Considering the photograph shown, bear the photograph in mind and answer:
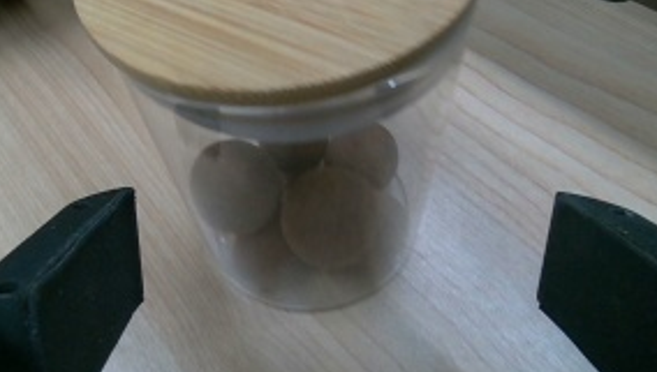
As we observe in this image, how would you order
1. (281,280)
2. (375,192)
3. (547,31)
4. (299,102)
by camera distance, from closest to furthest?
(299,102) → (375,192) → (281,280) → (547,31)

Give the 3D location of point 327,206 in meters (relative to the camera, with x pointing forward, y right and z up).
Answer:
(0.094, 0.000, -0.004)

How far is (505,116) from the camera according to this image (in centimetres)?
17.1

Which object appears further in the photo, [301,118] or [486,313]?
[486,313]

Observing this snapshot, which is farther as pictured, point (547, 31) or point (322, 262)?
point (547, 31)

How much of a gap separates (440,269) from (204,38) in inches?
3.83

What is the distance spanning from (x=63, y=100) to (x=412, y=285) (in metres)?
0.14

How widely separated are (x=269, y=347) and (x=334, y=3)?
9.2cm

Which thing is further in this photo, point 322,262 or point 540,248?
point 540,248

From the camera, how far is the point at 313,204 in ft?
0.30

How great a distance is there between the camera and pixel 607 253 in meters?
0.08

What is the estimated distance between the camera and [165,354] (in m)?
0.13

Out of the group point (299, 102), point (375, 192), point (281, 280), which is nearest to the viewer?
point (299, 102)

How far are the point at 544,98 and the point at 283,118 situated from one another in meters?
0.13

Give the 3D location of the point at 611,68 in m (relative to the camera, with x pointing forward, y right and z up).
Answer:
(0.181, 0.099, 0.041)

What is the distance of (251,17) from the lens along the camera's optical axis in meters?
0.07

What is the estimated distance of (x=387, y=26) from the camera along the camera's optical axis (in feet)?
0.23

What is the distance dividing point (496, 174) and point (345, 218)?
0.254 feet

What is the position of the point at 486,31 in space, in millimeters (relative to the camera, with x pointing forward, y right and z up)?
(195, 60, 59)

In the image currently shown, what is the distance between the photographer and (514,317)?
13.4 cm

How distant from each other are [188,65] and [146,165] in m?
0.11

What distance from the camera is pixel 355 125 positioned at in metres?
0.07

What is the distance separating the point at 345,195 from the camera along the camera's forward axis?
0.09 m
